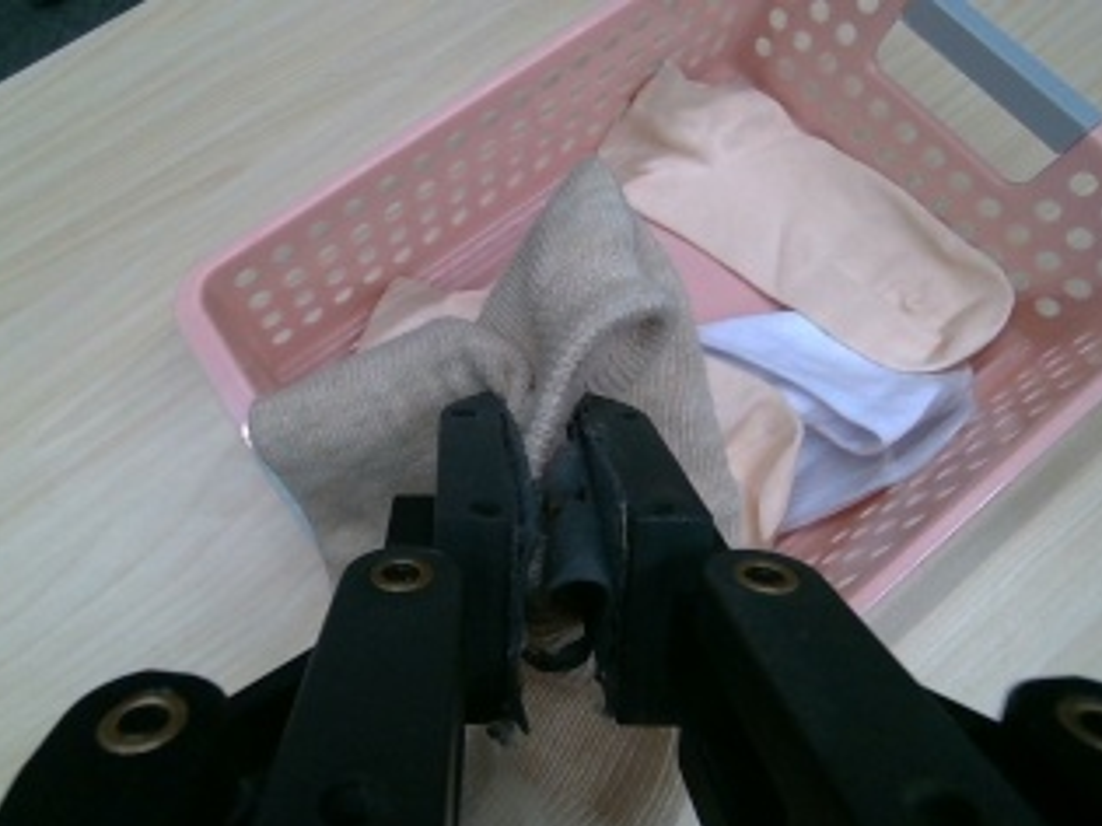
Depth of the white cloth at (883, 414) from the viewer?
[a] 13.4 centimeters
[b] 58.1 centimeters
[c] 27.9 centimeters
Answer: c
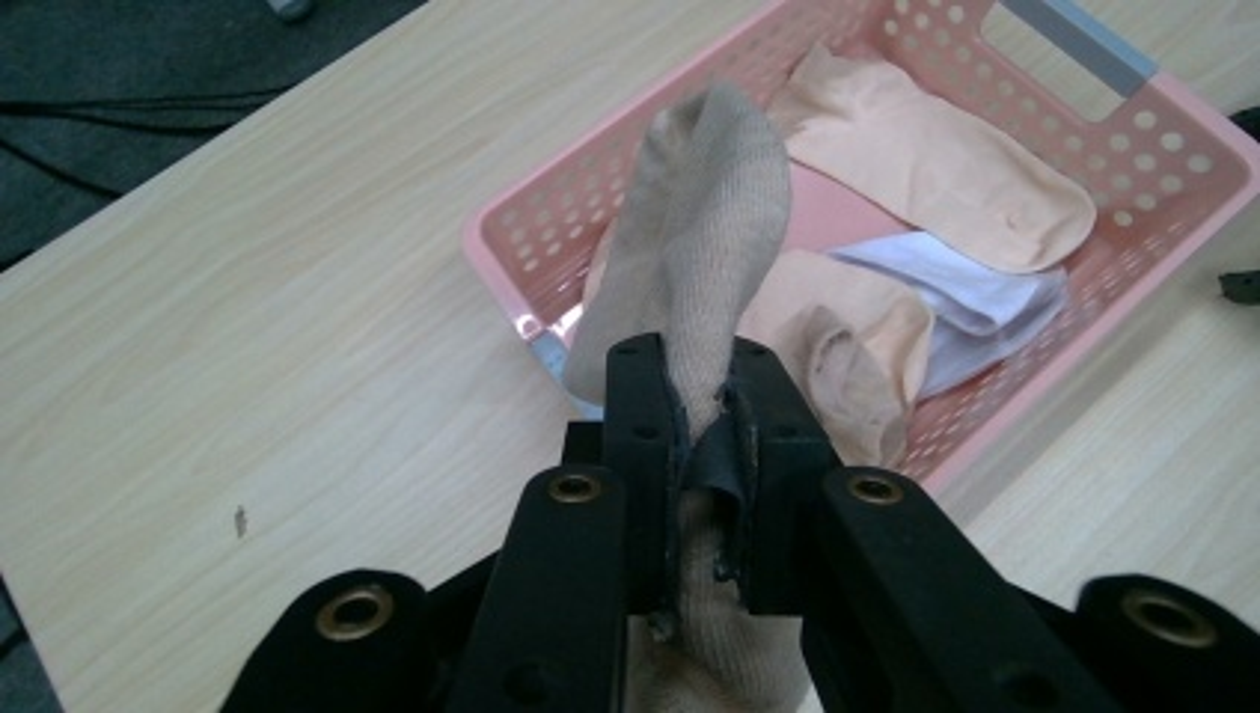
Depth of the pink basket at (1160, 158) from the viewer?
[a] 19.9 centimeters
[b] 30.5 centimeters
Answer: b
